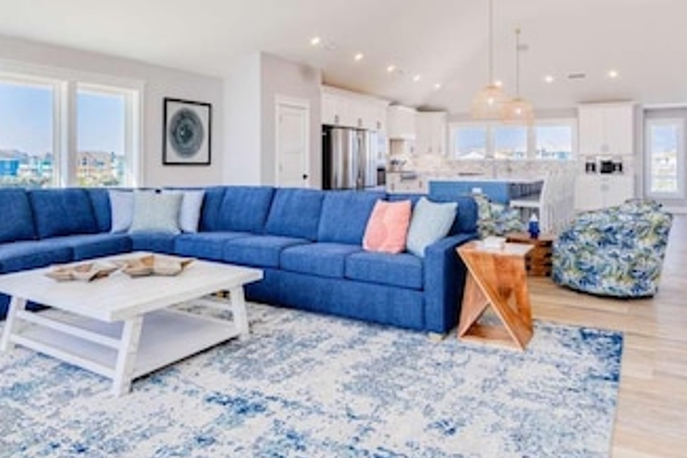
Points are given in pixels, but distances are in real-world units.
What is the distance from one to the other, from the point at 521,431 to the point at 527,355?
3.35 feet

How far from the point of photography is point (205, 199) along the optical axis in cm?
537

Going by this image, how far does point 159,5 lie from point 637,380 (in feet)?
15.4

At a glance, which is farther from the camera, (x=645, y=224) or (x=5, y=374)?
(x=645, y=224)

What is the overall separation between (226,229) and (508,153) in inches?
315

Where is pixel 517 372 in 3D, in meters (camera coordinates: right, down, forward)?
(0.91, 0.75, 3.32)

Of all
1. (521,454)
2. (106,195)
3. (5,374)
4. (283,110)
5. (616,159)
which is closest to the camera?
(521,454)

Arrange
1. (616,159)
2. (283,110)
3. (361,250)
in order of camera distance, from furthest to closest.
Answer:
(616,159) > (283,110) > (361,250)

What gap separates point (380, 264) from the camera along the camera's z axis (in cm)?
398

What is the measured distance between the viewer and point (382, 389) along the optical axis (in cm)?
301

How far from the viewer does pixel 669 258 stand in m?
7.02

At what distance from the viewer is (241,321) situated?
3.61 m

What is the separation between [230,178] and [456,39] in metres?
4.30

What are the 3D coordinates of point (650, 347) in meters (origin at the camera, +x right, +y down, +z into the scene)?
(1.84, 0.69, 3.83)

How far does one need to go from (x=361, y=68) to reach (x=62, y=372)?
6.45 m

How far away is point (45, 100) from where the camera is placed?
539 cm

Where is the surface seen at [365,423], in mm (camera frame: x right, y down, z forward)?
(79, 824, 2636)

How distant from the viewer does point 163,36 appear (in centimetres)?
568

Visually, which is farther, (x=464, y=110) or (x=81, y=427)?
(x=464, y=110)

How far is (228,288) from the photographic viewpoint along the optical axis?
137 inches

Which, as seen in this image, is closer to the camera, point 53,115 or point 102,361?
point 102,361

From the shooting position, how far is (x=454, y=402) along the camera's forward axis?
2902 millimetres

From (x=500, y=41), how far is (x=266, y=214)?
633 centimetres
